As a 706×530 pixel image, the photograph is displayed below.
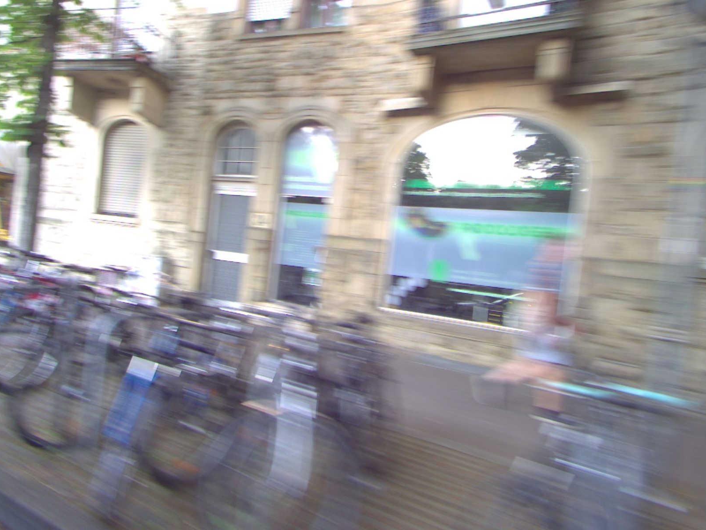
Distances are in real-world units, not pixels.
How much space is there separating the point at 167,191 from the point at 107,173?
1.86 m

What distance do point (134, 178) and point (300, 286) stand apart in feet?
14.0

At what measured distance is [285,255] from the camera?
830 cm

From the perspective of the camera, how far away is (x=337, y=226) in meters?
7.69

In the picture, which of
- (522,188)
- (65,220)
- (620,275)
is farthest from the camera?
(65,220)

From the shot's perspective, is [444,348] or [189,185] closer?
[444,348]

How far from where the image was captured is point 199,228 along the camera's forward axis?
8734 millimetres

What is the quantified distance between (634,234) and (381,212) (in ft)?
11.9

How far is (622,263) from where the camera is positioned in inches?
227

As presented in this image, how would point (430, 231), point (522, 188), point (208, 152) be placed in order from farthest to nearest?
point (208, 152) > point (430, 231) > point (522, 188)

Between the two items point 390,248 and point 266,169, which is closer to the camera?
point 390,248

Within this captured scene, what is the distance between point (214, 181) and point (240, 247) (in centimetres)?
143

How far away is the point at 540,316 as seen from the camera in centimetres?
425

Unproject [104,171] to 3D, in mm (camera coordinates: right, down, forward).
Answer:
(-5535, -2009, 9670)

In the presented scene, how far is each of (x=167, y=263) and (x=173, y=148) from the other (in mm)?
2296

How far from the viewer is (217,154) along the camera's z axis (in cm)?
891

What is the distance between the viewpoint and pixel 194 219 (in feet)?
28.8

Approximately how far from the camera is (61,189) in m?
9.71

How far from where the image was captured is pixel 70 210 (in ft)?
31.7

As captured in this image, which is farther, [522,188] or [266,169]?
[266,169]

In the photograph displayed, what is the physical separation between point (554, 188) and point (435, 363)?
9.67ft

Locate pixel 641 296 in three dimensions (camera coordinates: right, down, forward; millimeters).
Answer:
(3674, 386, 5588)

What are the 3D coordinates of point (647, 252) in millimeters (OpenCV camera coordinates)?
(3776, -152, 5652)
